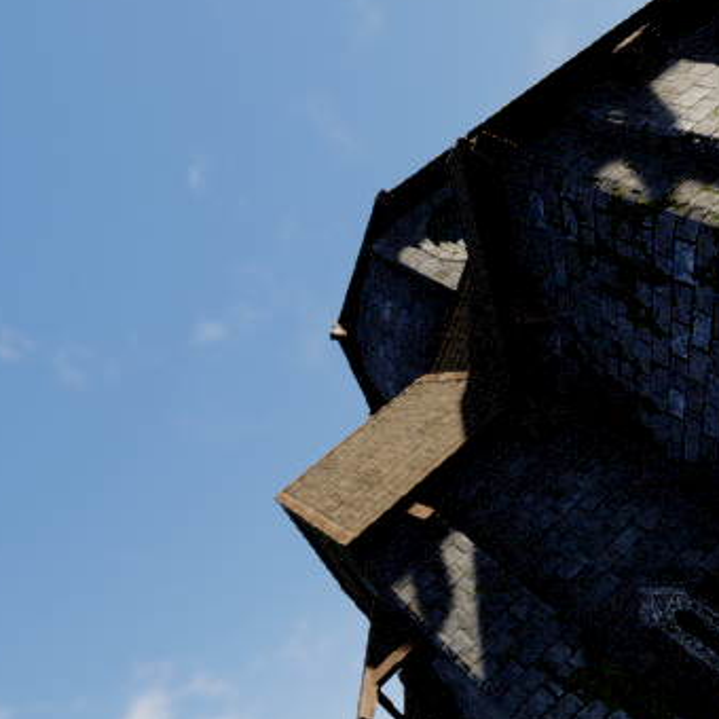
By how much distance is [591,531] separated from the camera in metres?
6.56

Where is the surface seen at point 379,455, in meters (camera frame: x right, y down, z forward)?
(0.30, 1.31, 8.96)

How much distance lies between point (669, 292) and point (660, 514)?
2.37 metres

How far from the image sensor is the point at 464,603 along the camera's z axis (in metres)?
6.21

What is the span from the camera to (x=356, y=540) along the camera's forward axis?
6.75 metres

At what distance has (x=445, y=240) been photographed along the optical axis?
12.8 meters

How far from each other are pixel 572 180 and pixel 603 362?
1897 millimetres

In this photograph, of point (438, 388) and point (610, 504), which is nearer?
point (610, 504)

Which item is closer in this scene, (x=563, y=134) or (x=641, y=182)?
(x=641, y=182)

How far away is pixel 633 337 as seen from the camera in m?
6.10

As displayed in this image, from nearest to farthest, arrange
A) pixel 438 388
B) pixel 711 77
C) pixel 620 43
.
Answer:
pixel 711 77 < pixel 620 43 < pixel 438 388

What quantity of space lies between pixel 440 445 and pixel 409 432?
122cm

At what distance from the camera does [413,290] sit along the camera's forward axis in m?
12.2

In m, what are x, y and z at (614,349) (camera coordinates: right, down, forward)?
(2.47, -0.07, 6.44)

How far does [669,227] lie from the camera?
16.6 ft

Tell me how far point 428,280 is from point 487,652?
7204mm

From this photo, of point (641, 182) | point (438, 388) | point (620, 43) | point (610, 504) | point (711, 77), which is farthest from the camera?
point (438, 388)

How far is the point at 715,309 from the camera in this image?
5.11 m

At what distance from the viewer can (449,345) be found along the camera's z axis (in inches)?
418

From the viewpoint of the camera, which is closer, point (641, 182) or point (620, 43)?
point (641, 182)

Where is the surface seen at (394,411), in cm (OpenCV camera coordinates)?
(58, 84, 1050)

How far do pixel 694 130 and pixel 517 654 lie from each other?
4.49m

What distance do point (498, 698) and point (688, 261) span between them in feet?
12.8
